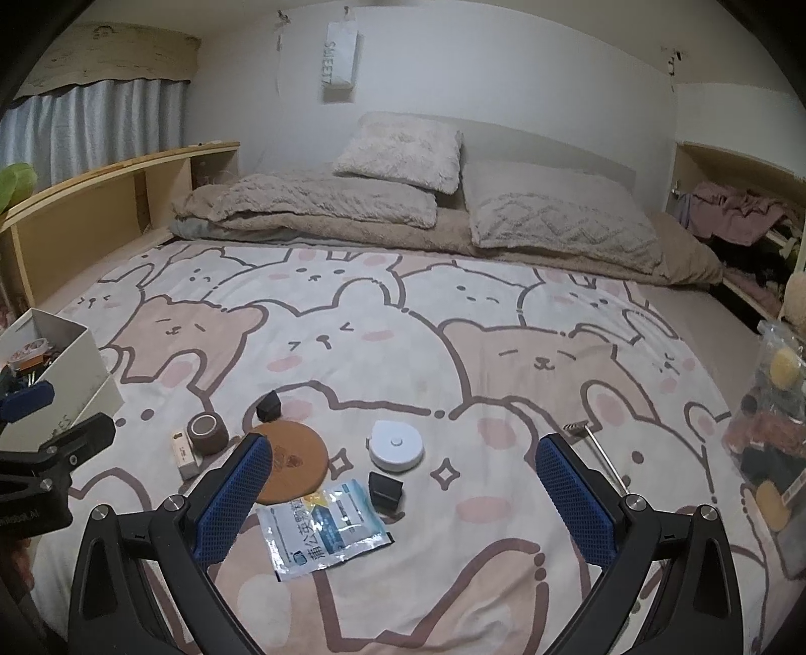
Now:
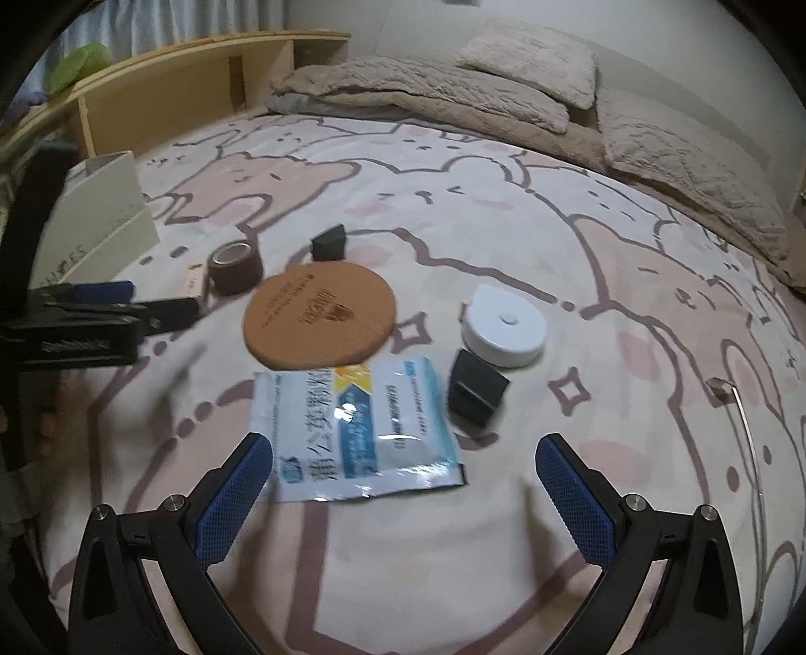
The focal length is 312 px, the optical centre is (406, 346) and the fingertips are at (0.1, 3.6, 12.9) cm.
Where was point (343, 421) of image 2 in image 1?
[319, 525]
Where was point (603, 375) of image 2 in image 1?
[468, 456]
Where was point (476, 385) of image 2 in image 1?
[384, 490]
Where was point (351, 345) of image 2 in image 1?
[308, 481]
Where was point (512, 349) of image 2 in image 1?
[401, 461]
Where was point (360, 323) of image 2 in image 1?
[308, 465]
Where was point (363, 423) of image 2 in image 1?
[330, 524]
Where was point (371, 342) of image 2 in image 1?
[318, 477]
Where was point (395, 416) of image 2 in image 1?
[345, 516]
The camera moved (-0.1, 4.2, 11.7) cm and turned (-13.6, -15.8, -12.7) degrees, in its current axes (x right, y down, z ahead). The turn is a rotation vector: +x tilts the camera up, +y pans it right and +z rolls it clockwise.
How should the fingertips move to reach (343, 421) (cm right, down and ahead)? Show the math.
In image 1: (319, 525)
Lens distortion: too large to triangulate
Depth by eye ≈ 13.5 cm
Right of the camera = (x - centre x) × depth / focal length = (343 - 406) × 13.5 / 312 = -2.7 cm
Down from the camera = (y - centre y) × depth / focal length = (421 - 346) × 13.5 / 312 = 3.2 cm
From the fingertips = (right, down, depth) - fingertips = (-2.7, 3.2, 13.5) - (0.1, 3.6, 12.9) = (-2.8, -0.4, 0.6) cm
If I closed now, would that point be between the fingertips? maybe
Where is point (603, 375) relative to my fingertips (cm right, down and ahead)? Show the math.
In image 1: (468, 456)
Lens distortion: too large to triangulate
Depth by eye ≈ 16.7 cm
Right of the camera ≈ 12.4 cm
Down from the camera ≈ 1.8 cm
From the fingertips = (right, down, depth) - fingertips = (12.4, 1.8, 16.7) - (0.1, 3.6, 12.9) = (12.3, -1.8, 3.8) cm
If I closed now, would that point be between the fingertips? no
